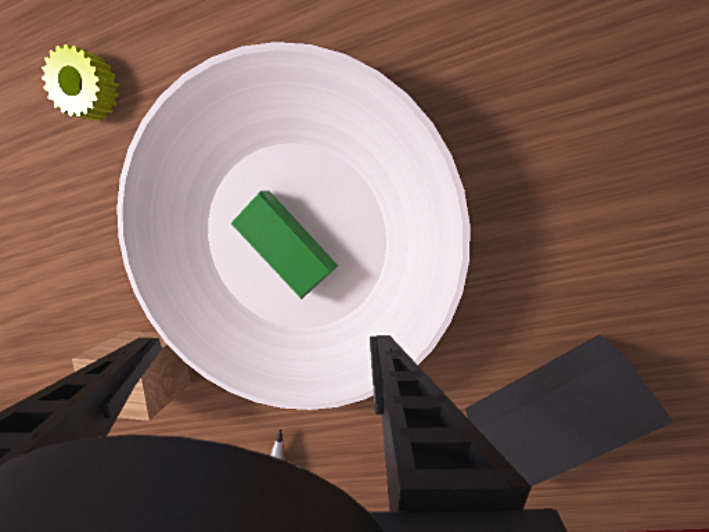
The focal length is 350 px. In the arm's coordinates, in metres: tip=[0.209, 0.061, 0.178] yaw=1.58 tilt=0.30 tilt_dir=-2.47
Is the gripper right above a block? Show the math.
Block: pixel (284, 243)
Spot straight below the gripper: (327, 276)
Error right in the picture ≈ -0.019 m
Error up in the picture ≈ 0.020 m
Picture right, in the arm's axes = (cos(yaw), sin(yaw)) = (cos(1.58), sin(1.58)) = (-0.009, 1.000)
Picture up, in the arm's axes = (-sin(yaw), cos(yaw)) = (-1.000, -0.009)
Move = error right × picture right + error up × picture up = -0.019 × (-0.009, 1.000) + 0.020 × (-1.000, -0.009) = (-0.020, -0.019) m
Target = tip + move = (0.209, 0.061) + (-0.020, -0.019) = (0.189, 0.042) m
Length of the move = √((-0.020)² + (-0.019)²) = 0.028 m
Lined up (within 0.02 m)? 0.028 ≥ 0.02, so no
